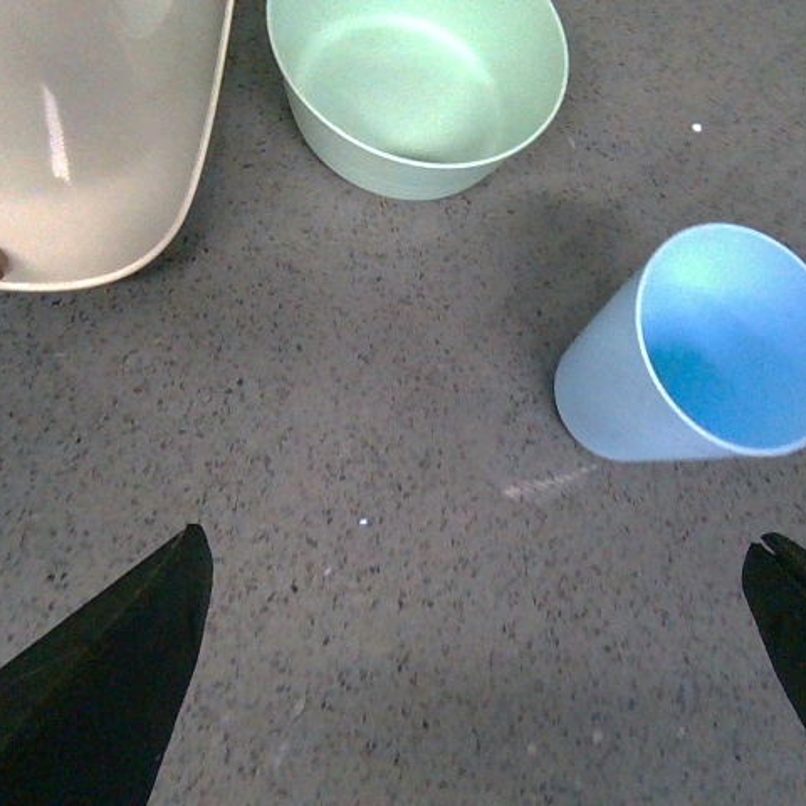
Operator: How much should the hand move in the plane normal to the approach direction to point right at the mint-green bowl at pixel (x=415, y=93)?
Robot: left by 7 mm / up by 44 mm
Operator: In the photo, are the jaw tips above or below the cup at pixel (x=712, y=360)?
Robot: below
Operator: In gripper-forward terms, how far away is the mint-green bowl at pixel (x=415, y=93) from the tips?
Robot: approx. 257 mm
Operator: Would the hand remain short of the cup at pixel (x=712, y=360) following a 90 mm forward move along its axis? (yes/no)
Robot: yes
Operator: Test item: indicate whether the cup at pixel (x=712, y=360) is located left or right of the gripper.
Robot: right
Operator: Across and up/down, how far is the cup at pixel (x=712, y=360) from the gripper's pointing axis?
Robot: right by 109 mm / down by 43 mm
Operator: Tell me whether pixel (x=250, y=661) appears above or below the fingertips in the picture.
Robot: below
